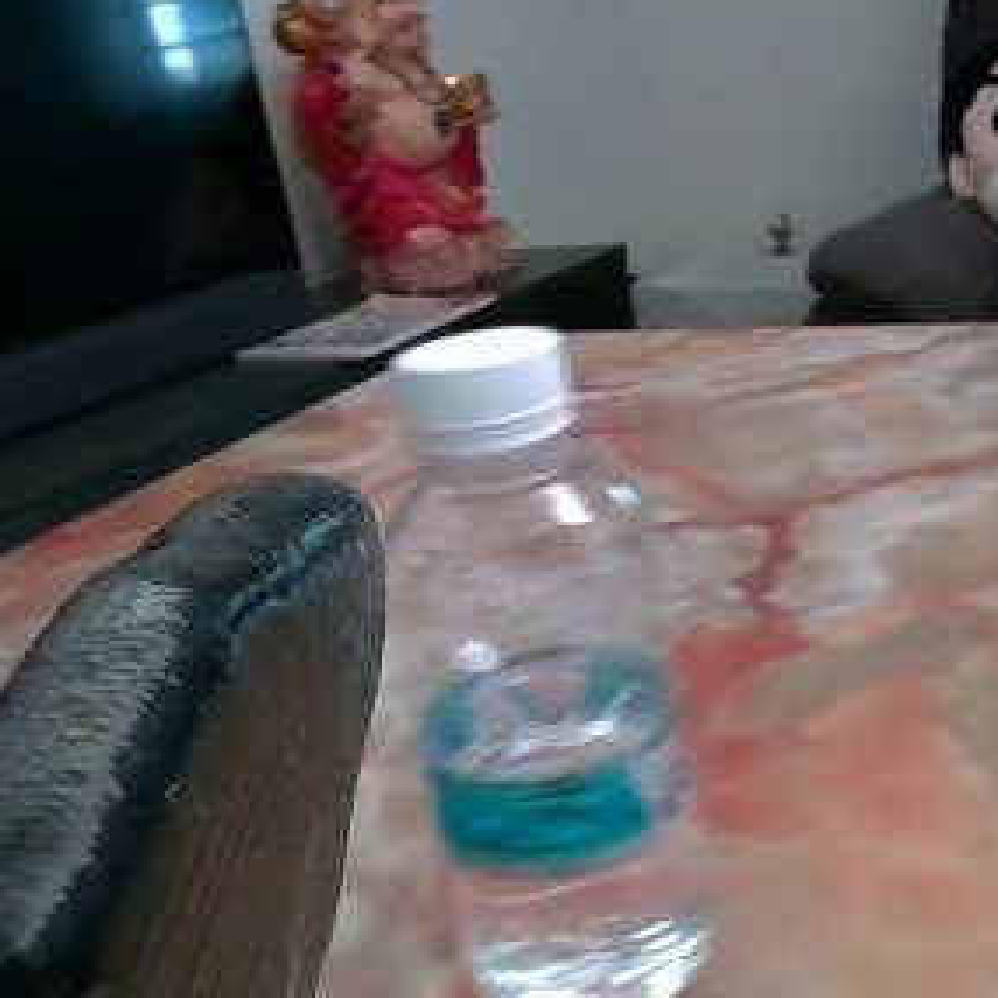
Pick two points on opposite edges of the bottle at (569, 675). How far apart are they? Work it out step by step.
Actual span ≈ 4.6 cm
Endpoints: (422, 700), (668, 660)
Apparent span = √((668 − 422)² + (700 − 660)²) = 249 px
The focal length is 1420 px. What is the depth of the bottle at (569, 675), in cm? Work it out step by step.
Distance = focal length × actual span / apparent span = 1420 × 4.6 / 249 = 26.2 cm
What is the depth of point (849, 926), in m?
0.306
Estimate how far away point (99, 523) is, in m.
0.653
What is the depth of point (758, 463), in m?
0.601
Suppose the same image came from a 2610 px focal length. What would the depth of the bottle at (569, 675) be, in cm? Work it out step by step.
Distance = focal length × actual span / apparent span = 2610 × 4.6 / 249 = 48.2 cm
